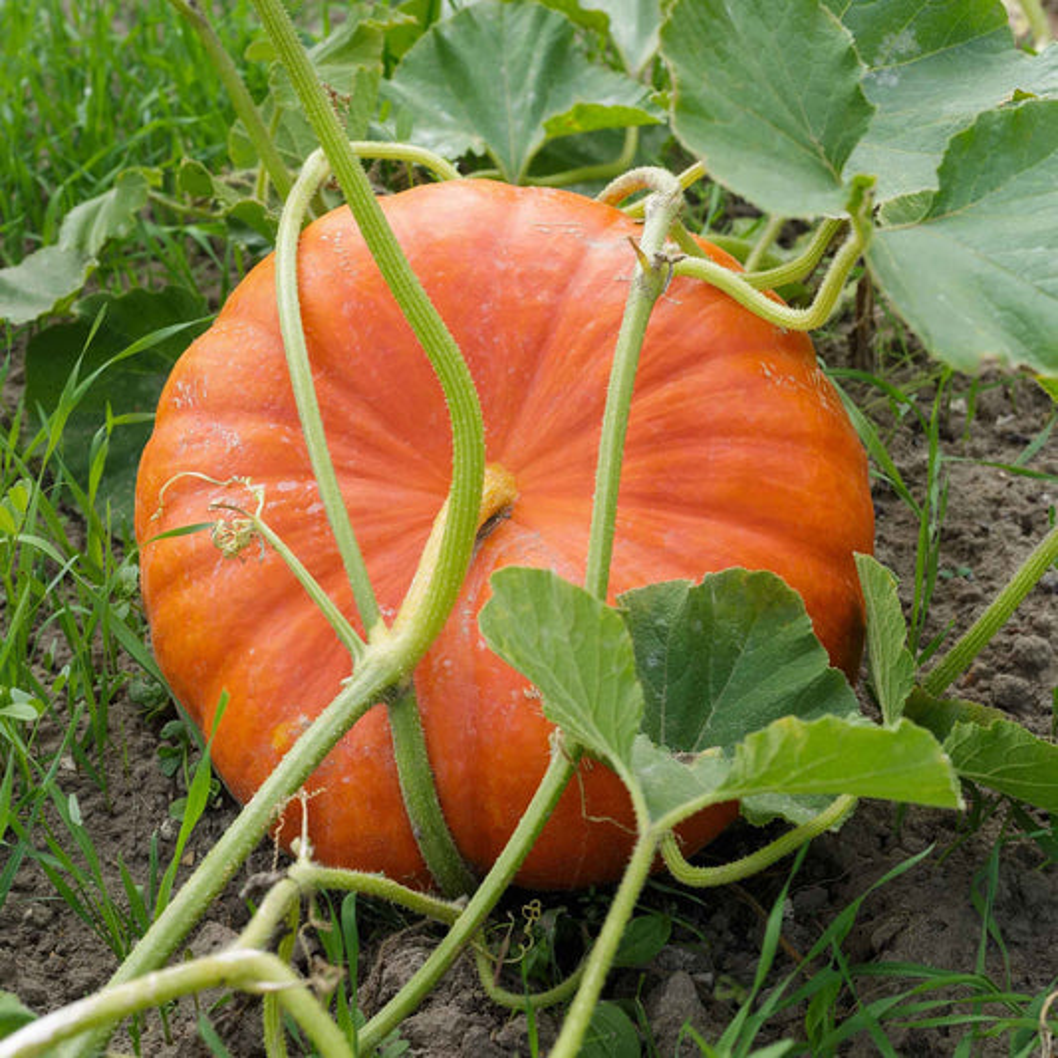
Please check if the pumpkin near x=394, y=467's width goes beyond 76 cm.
No
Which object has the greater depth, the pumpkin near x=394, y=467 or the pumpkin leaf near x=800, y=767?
The pumpkin
